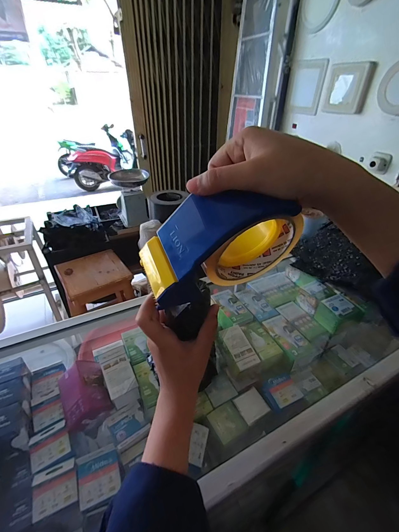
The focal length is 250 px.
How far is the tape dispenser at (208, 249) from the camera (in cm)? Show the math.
Endpoints: (140, 264), (300, 208)
Real size ≈ 15.9 cm
Size in the image = sqrt((300 - 140)^2 + (264 - 208)^2) = 170 px
Depth = focal length * real size / size in the image = 250 * 15.9 / 170 = 23.4 cm
